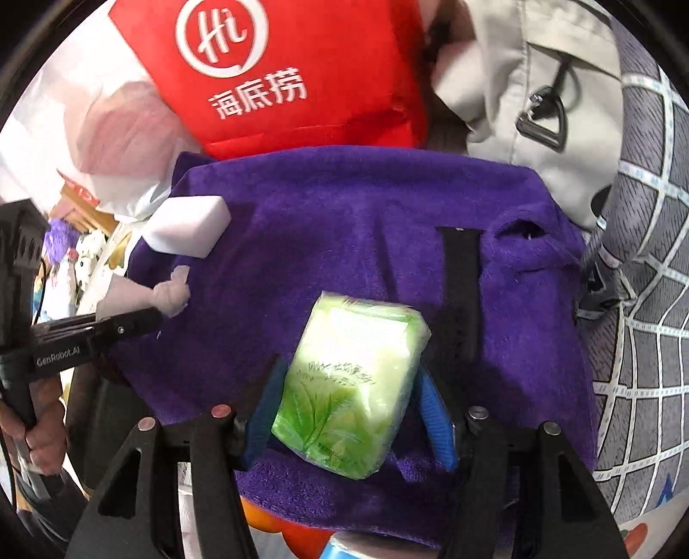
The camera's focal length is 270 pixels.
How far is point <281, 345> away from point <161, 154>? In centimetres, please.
My estimate is 26.8 cm.
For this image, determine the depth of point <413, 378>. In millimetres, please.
I'd say 101 mm.
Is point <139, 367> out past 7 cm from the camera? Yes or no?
yes
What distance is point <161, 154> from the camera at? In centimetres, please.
It's roughly 21.5 cm from the lens.
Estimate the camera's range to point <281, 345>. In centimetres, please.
About 15.5 cm.
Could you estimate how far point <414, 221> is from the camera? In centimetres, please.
17.0 cm.
